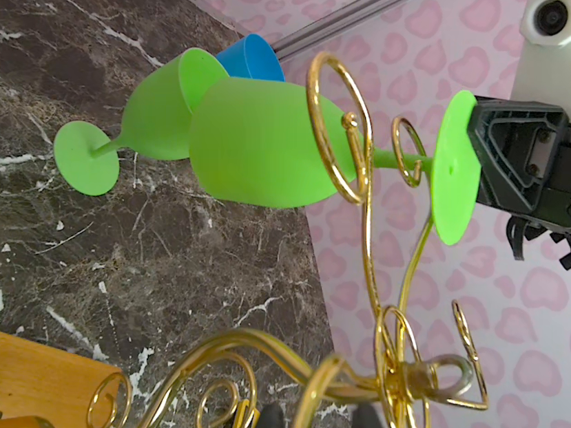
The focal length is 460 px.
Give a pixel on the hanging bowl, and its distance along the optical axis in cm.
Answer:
[264,150], 26.8 cm

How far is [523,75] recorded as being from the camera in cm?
29.9

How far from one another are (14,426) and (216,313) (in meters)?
0.274

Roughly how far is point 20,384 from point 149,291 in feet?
0.530

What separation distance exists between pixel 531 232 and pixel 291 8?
66.5cm

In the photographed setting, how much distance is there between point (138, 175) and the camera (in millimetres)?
538

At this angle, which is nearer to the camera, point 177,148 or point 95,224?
point 177,148

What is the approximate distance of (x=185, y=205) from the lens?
594 mm

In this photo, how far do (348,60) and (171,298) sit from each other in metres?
0.612

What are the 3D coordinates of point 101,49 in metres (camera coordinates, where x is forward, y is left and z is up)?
(0.535, 0.211, 0.180)

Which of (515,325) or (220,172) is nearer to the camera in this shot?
(220,172)

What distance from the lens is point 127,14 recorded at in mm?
586

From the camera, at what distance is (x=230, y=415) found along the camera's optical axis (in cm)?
55.9

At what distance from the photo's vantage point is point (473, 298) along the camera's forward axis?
2.670 feet

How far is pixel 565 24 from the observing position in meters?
0.269

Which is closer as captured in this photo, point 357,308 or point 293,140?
point 293,140

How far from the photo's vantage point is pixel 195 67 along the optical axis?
0.410m

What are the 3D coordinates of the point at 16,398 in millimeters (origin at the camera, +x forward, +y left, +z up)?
(362, 193, -122)
